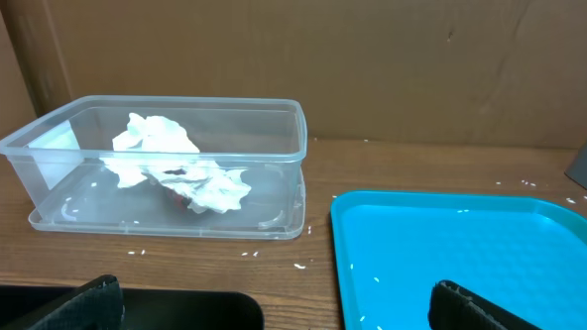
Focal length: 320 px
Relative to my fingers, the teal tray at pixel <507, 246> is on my right.
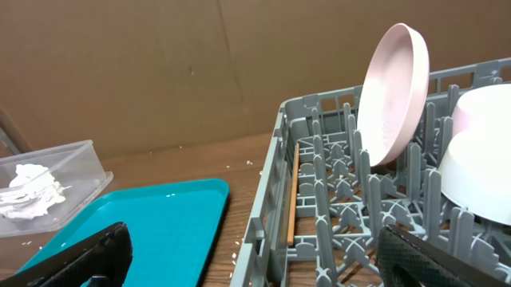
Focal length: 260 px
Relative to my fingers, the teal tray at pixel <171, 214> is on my left.
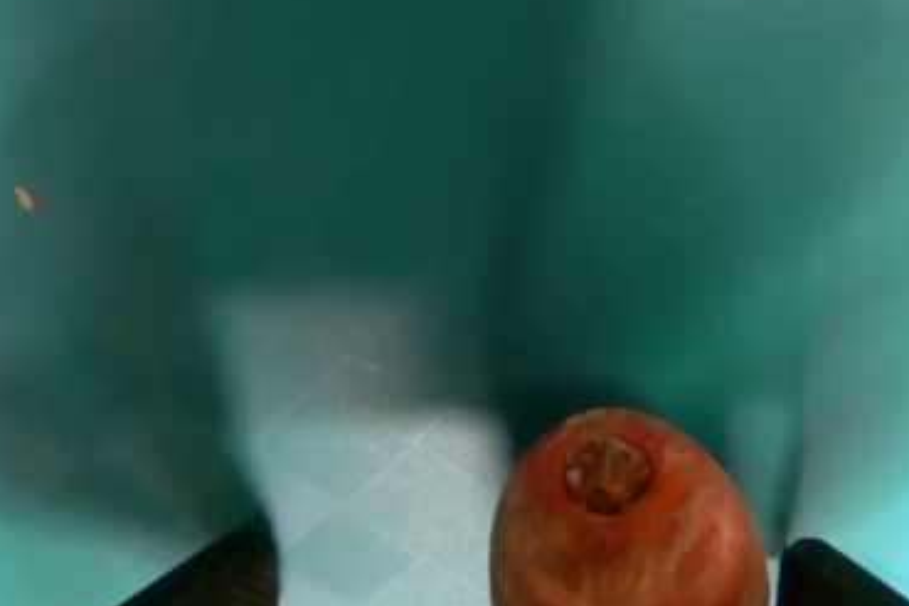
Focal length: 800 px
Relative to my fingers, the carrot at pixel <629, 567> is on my right.
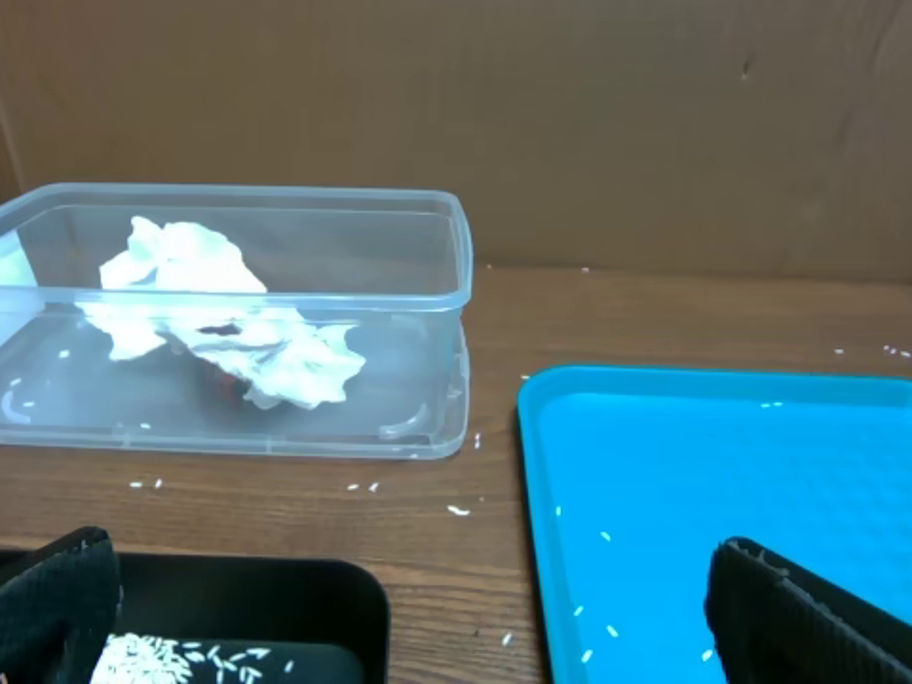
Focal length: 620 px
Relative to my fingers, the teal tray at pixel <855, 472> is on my right.
